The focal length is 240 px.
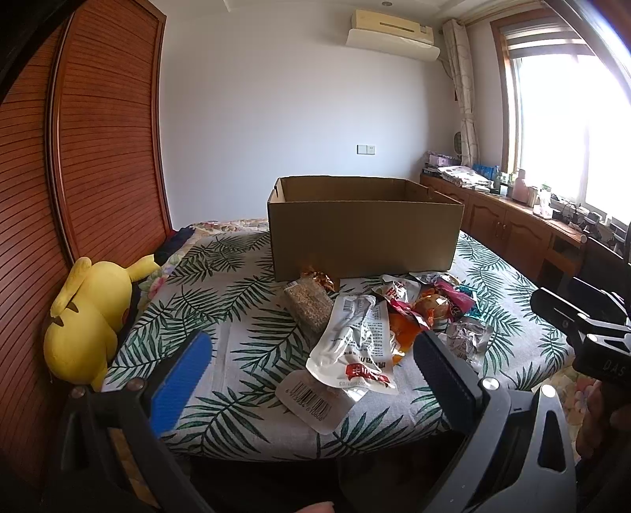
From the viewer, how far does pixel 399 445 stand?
0.153 metres

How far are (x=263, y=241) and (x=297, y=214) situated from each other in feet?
0.701

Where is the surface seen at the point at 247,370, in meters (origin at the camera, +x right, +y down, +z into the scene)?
(-0.066, 0.108, 0.218)

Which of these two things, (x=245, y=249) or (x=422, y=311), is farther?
(x=245, y=249)

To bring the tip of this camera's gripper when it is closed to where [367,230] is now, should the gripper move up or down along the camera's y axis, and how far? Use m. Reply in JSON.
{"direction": "up", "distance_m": 0.079}

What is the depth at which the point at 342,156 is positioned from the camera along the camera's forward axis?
204.7 centimetres

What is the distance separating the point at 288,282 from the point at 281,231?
8.2cm

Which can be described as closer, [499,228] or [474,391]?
[474,391]

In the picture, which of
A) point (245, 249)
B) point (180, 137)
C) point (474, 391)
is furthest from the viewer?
point (180, 137)

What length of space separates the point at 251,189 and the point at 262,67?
3.781ft

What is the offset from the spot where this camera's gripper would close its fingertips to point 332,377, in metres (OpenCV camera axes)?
(0.015, 0.054, 0.042)

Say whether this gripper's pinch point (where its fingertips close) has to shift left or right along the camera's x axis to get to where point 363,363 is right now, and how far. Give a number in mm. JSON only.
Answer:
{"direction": "right", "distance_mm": 42}

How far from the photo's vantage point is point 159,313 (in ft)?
0.952

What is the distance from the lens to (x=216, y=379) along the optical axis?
0.206m

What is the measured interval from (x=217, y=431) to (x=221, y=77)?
7.719 feet

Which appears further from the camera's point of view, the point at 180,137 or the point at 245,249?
the point at 180,137

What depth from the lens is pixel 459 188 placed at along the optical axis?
1.599 m

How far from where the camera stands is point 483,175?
1.570 m

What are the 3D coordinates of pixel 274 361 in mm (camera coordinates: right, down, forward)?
(-40, 101, 231)

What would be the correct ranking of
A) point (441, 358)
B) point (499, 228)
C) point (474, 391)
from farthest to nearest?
point (499, 228) → point (441, 358) → point (474, 391)

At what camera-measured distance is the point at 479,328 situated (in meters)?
0.230

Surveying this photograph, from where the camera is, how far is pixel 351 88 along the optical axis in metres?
1.743

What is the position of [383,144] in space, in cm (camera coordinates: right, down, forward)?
(65.1, -110.6, 201.8)

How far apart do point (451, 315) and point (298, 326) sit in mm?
190

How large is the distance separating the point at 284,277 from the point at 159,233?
106.5 cm

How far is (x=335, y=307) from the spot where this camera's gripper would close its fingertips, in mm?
143

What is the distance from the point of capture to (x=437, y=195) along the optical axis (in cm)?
40.4
